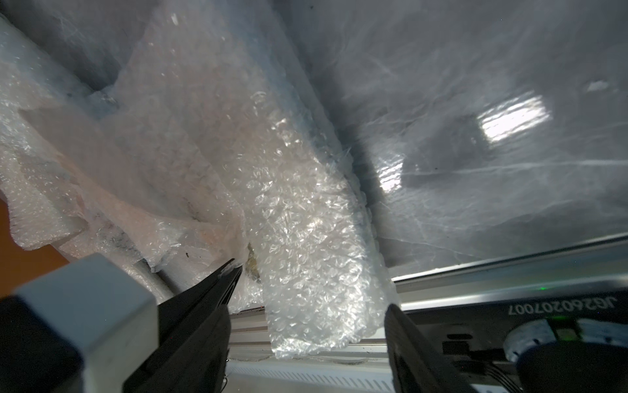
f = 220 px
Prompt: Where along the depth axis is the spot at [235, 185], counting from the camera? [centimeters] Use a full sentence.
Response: Looking through the camera, the spot at [235, 185] is about 15.6 cm away.

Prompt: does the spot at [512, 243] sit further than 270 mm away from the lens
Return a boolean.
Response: false

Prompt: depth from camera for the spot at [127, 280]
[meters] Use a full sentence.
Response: From the viewpoint of this photo, the spot at [127, 280] is 0.074 m away.

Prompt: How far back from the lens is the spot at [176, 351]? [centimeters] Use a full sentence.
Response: The camera is separated from the spot at [176, 351] by 7.1 cm.

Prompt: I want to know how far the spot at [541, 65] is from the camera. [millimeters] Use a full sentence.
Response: The range from the camera to the spot at [541, 65] is 84 mm.

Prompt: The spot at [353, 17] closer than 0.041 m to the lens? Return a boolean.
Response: false

